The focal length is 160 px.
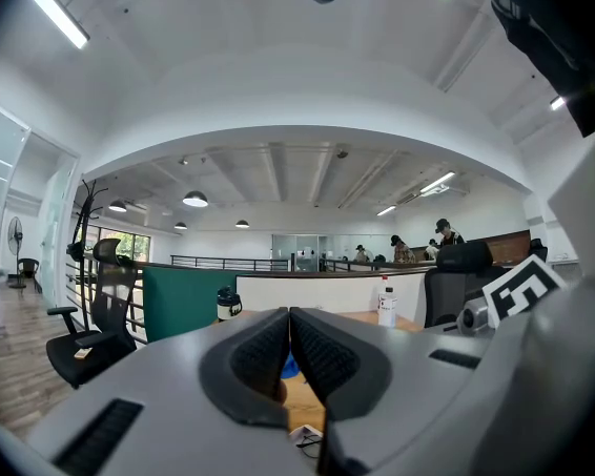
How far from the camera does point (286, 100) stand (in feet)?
3.763

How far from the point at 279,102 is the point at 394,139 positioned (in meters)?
1.103

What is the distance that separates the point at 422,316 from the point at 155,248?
8065 mm

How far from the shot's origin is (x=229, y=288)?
0.550 metres

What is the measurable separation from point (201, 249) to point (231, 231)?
151.6 centimetres

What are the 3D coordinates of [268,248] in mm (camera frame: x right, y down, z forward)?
(-1096, 405, 5925)

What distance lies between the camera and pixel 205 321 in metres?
0.856

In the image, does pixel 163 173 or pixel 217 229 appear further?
pixel 217 229

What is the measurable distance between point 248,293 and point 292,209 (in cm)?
539.9

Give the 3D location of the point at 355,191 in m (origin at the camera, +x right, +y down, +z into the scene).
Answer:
(1.998, -1.558, 5.123)

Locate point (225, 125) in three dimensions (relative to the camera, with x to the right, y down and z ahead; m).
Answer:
(-0.609, -0.976, 1.098)

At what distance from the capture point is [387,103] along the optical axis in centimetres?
119.0

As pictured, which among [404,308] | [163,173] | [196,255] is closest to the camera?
[404,308]

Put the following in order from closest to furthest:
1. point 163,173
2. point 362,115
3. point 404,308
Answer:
point 404,308
point 362,115
point 163,173

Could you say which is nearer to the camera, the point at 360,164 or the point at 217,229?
the point at 360,164

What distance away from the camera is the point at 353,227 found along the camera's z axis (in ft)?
19.926

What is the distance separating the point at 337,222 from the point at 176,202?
6.569m

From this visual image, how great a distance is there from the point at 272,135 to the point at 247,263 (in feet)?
17.577

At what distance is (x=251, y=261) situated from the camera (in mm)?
5926

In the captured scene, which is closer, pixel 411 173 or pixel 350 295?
pixel 350 295

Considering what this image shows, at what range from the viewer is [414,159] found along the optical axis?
3.198 m

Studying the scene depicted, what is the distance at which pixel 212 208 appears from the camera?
600.4cm

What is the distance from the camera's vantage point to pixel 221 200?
5741 mm
